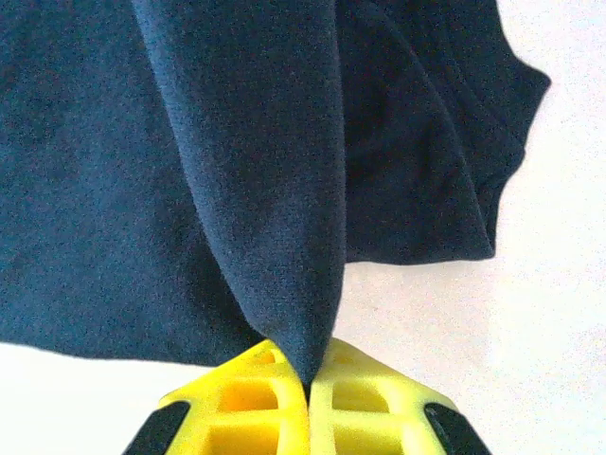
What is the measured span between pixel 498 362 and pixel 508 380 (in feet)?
0.041

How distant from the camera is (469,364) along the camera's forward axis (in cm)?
18.2

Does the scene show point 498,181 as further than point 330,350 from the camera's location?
Yes

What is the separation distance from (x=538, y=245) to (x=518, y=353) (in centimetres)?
5.5

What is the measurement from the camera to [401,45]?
0.153m

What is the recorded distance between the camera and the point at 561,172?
0.162 meters

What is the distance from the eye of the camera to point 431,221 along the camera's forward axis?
163 millimetres

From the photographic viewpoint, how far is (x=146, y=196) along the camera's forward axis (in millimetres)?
161

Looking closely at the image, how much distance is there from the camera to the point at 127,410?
182mm

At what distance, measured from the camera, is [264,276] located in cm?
7.4

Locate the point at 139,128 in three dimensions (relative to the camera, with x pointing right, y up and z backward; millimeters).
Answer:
(-70, 43, -161)

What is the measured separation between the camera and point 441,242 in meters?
0.164

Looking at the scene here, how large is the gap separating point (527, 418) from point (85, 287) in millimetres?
226

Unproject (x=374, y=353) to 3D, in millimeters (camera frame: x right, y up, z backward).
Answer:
(35, -60, -179)

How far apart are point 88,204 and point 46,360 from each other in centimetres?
7.8

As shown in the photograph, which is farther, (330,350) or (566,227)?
(566,227)

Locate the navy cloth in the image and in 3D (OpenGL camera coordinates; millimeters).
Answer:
[256,189], at (-9, 7, -72)
